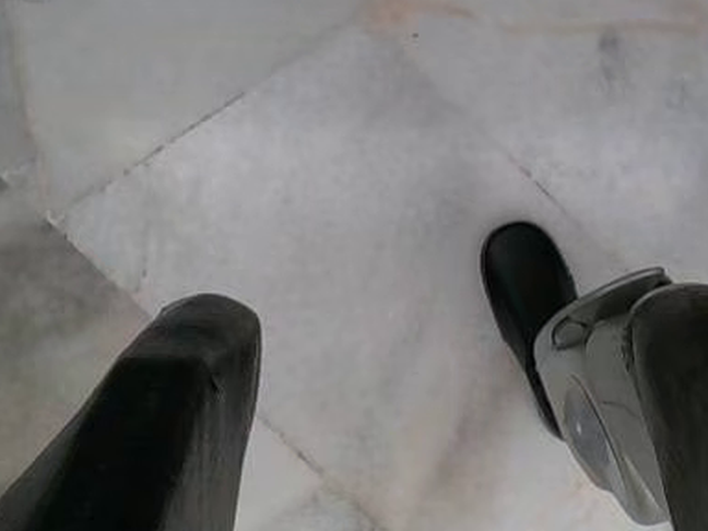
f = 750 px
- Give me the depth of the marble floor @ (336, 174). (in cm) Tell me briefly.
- The marble floor @ (336, 174) is at a depth of 64 cm.
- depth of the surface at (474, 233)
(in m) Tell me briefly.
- The depth of the surface at (474, 233) is 0.64 m.
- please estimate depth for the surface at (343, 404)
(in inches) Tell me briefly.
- Measured from the camera, the surface at (343, 404) is 26 in away.
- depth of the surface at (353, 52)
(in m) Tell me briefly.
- Seen from the camera, the surface at (353, 52) lies at a depth of 0.63 m.
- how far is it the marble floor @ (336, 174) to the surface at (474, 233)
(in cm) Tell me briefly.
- The surface at (474, 233) lies at a distance from the marble floor @ (336, 174) of about 13 cm.
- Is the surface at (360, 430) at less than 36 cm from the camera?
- no
